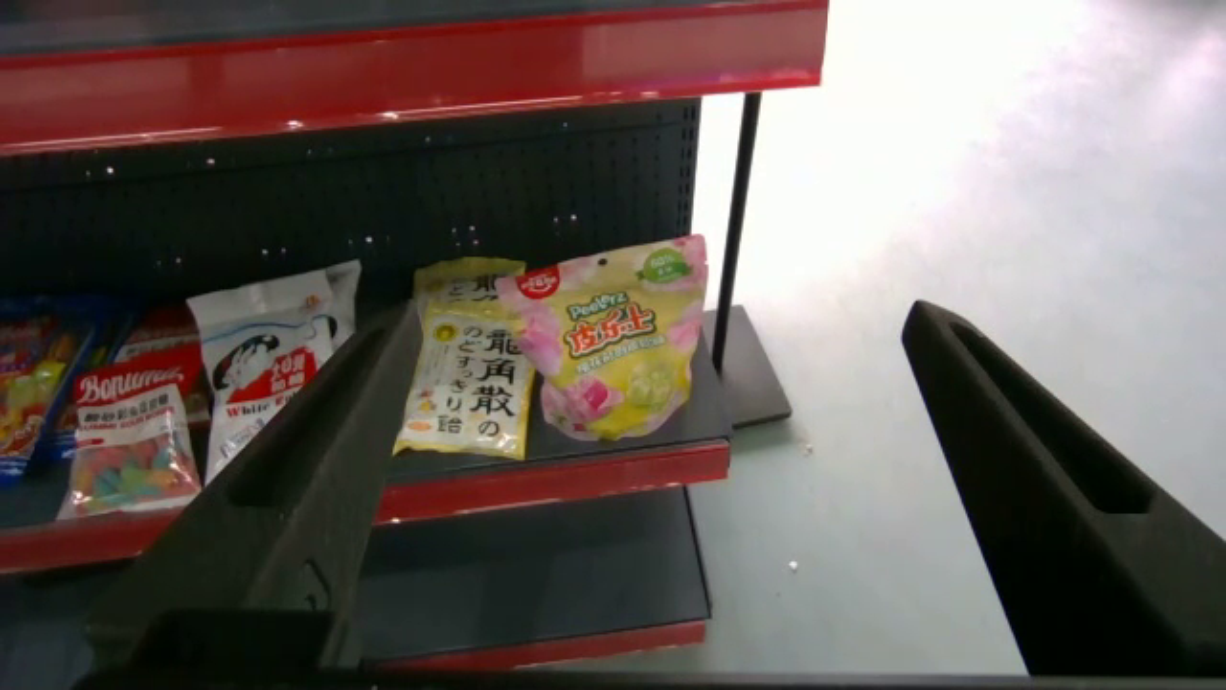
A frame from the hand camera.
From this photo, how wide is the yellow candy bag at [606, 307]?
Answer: 15.2 cm
